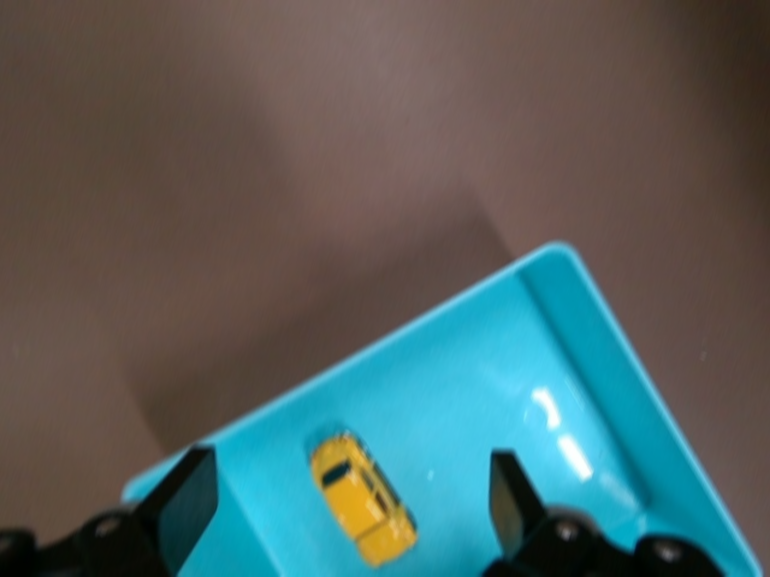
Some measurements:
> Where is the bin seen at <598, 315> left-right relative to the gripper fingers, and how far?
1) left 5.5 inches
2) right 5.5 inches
2
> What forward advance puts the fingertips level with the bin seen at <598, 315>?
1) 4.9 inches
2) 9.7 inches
1
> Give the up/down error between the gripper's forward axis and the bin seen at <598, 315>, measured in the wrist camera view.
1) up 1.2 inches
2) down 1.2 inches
1
